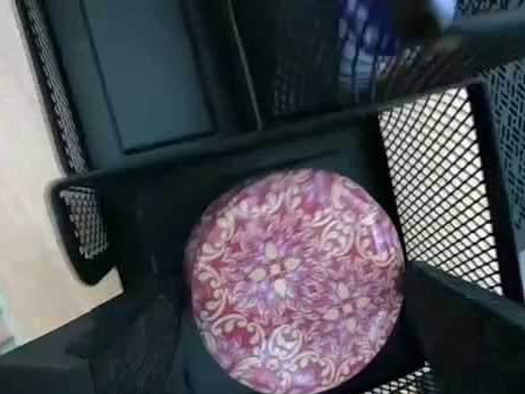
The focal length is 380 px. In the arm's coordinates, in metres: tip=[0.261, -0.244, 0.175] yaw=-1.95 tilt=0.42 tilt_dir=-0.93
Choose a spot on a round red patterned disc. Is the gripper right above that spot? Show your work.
Round red patterned disc: at (292, 280)
Where the gripper would land: (296, 276)
Error right in the image ≈ -0.004 m
Error up in the image ≈ 0.000 m
Image right, in the arm's axes = (cos(yaw), sin(yaw)) = (cos(-1.95), sin(-1.95)) = (-0.370, -0.929)
Image up, in the arm's axes = (-sin(yaw), cos(yaw)) = (0.929, -0.370)
Move = error right × image right + error up × image up = -0.004 × (-0.370, -0.929) + 0.000 × (0.929, -0.370) = (0.001, 0.004) m
New position = tip + move = (0.261, -0.244) + (0.001, 0.004) = (0.262, -0.240) m
Distance to move = √(0.001² + 0.004²) = 0.004 m
Lined up (within 0.02 m)? 0.004 < 0.02, so yes
